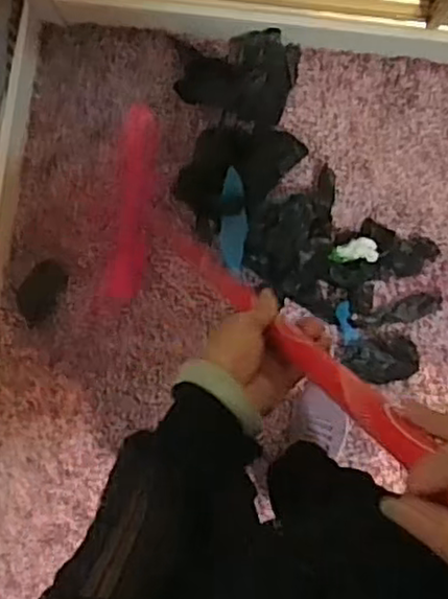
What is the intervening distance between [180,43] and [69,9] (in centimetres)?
20.4

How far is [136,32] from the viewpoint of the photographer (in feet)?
4.136

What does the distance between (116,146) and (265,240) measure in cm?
31.8

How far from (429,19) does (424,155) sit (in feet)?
0.771

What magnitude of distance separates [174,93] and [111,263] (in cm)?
33.2

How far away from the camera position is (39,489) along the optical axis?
124.6cm

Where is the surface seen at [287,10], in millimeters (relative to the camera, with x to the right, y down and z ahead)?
(112, -509, 1208)

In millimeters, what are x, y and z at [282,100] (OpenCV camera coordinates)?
(103, -355, 1234)

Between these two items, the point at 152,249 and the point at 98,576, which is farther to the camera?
the point at 152,249

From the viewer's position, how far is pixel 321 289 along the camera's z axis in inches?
47.48

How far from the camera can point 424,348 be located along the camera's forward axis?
1247 mm

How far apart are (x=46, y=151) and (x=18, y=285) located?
0.823 ft

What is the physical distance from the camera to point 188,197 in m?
1.246

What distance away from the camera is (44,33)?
1.241m

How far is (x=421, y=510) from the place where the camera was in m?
0.324

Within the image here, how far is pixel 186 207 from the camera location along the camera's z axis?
1.244m

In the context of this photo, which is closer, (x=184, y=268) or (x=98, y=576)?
(x=98, y=576)

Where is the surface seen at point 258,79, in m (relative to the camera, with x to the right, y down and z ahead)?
(0.060, -0.391, 1.225)

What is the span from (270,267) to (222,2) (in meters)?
0.475

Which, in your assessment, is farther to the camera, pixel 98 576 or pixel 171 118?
pixel 171 118

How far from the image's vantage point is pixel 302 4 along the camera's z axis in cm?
119.5
